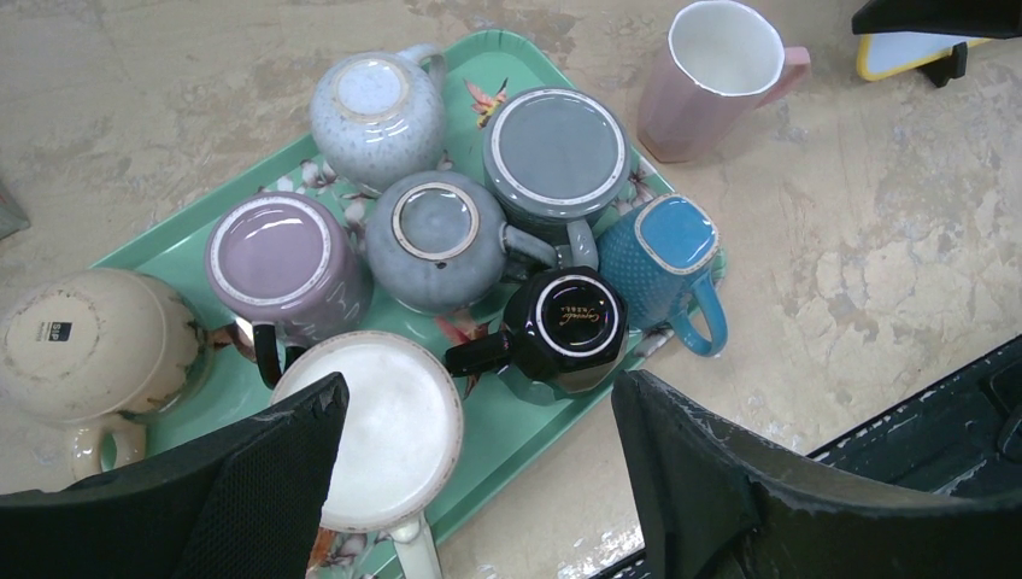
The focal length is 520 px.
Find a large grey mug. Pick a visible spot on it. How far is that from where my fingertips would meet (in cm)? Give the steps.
Where the fingertips would meet: at (491, 382), depth ≈ 14.8 cm
Large grey mug: at (554, 138), depth ≈ 35.3 cm
Ahead = object depth - fingertip depth = 35.3 - 14.8 = 20.5 cm
Right of the fingertips ≈ 3.2 cm
Down from the fingertips ≈ -13.1 cm
Straight-line distance = √(ahead² + right² + down²) = √(20.5² + 3.2² + (-13.1)²) = 24.5 cm
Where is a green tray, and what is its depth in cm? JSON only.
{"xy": [512, 428], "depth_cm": 37.8}
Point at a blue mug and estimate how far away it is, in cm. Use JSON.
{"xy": [658, 246], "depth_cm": 31.3}
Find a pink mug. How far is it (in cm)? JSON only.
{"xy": [726, 69], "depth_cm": 40.5}
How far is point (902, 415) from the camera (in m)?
0.408
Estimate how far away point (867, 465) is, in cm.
39.4
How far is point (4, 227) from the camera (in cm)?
37.8
